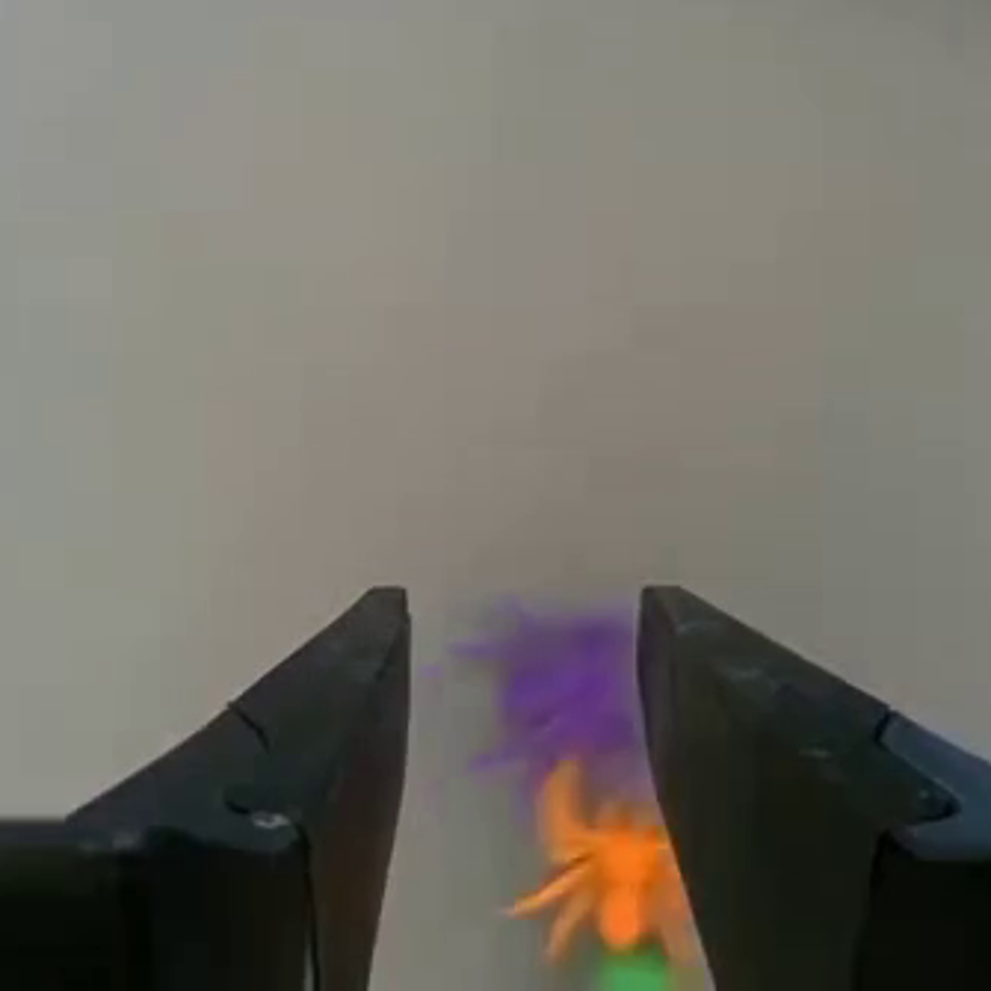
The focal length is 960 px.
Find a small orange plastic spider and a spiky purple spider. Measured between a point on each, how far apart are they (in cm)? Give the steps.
Small orange plastic spider: at (616, 877), depth ≈ 12.8 cm
Spiky purple spider: at (557, 655), depth ≈ 13.4 cm
Gap in the image plane ≈ 3.0 cm
Depth gap = 13.4 - 12.8 = 0.6 cm
Distance = sqrt(gap in the image plane^2 + depth gap^2) = sqrt(3.0^2 + 0.6^2) = 3.1 cm
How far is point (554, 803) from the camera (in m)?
0.132
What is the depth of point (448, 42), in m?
0.139
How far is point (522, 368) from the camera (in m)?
0.136
